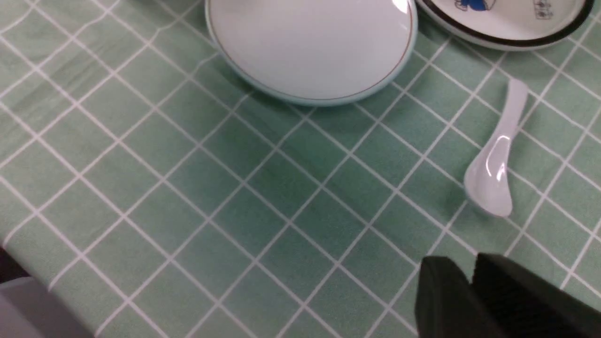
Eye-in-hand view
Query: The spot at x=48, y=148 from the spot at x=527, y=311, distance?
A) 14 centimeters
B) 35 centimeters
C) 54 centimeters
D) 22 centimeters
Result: B)
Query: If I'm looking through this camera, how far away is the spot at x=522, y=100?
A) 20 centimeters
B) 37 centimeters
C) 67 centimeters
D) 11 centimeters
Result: B)
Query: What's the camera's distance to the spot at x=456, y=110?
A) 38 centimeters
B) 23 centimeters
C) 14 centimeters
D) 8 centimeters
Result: A)
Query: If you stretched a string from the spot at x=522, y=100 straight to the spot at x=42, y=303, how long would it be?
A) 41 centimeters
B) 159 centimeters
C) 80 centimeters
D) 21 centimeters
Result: A)
